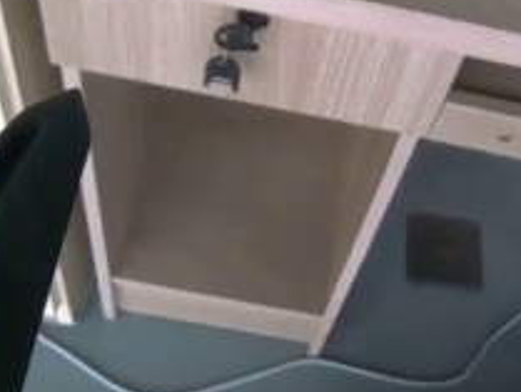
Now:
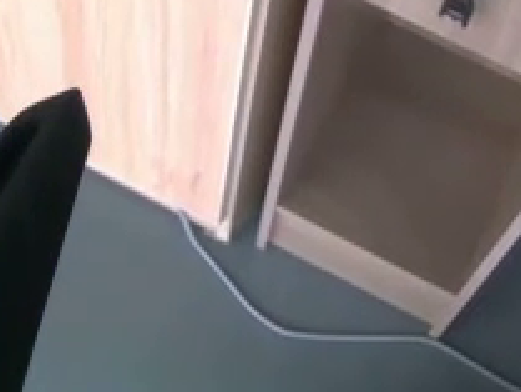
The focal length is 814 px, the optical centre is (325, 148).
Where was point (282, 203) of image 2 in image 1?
[117, 274]
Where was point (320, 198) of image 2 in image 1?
[156, 259]
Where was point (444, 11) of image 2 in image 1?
[210, 78]
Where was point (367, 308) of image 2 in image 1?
[239, 347]
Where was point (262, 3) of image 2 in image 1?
[10, 106]
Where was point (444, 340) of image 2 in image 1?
[326, 356]
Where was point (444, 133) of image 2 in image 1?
[270, 145]
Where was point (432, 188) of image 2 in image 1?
[271, 208]
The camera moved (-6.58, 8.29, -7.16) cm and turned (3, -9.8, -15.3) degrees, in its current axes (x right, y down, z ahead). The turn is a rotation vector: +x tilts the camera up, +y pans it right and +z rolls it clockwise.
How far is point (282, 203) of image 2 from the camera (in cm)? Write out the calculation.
In image 1: (117, 274)
Lens distortion: small
Corrected for the turn = (117, 274) rotated by (-3, 9.8, 15.3) degrees = (227, 273)
Parallax in y = 273 − 203 = 70 px
Pixels from centre = 273 − 148 = 125 px
Depth = (focal length × move down − pixels from centre × move ahead) / parallax = (814 × 8.29 − 125 × (-7.16)) / 70 = (6748.06 − (-895)) / 70 = 7643.06 / 70 = 109.2 cm
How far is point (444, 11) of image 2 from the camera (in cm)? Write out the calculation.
In image 1: (210, 78)
Lens distortion: small
Corrected for the turn = (210, 78) rotated by (-3, 9.8, 15.3) degrees = (365, 112)
Parallax in y = 112 − 11 = 101 px
Pixels from centre = 112 − 148 = -36 px
Depth = (focal length × move down − pixels from centre × move ahead) / parallax = (814 × 8.29 − (-36) × (-7.16)) / 101 = (6748.06 − 257.76) / 101 = 6490.3 / 101 = 64.3 cm
